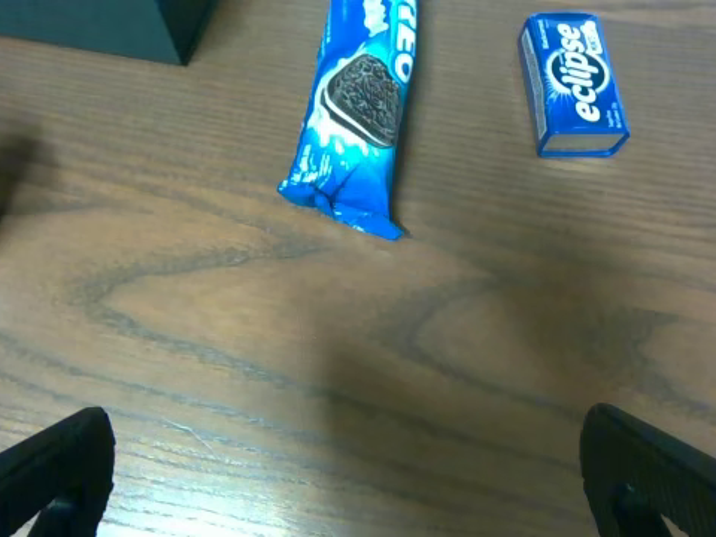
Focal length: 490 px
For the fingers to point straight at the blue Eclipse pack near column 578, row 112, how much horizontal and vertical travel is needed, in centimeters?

right 11.1 and up 4.3

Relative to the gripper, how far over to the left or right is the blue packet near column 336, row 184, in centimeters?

left 0.2

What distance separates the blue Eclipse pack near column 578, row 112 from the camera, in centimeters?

22.7

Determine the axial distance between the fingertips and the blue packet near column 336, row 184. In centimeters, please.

12.1

